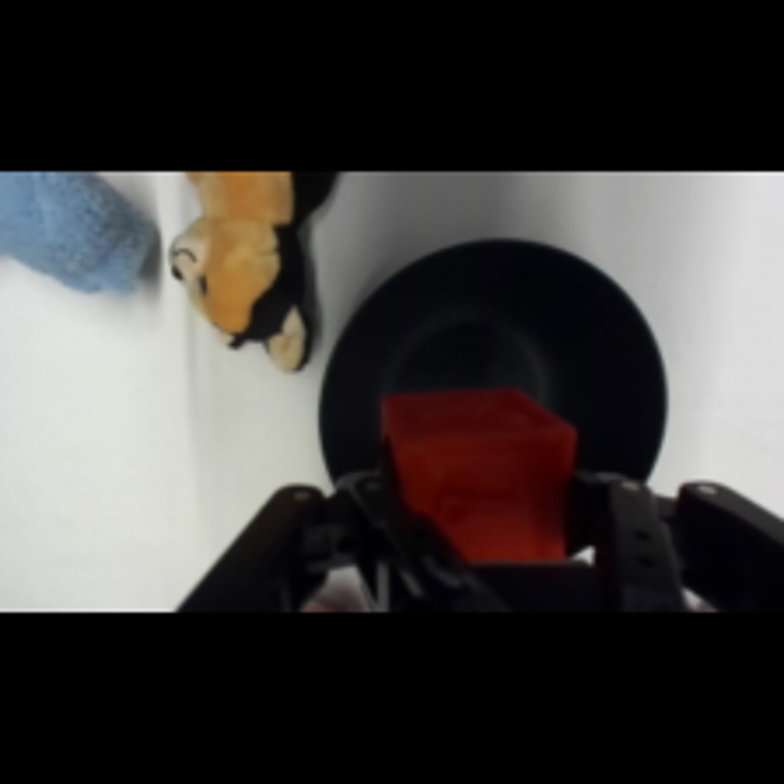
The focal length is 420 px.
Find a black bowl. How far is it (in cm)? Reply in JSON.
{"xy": [544, 323], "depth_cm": 25.1}
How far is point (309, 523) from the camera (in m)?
0.104
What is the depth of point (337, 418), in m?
0.225
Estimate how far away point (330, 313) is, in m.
0.264
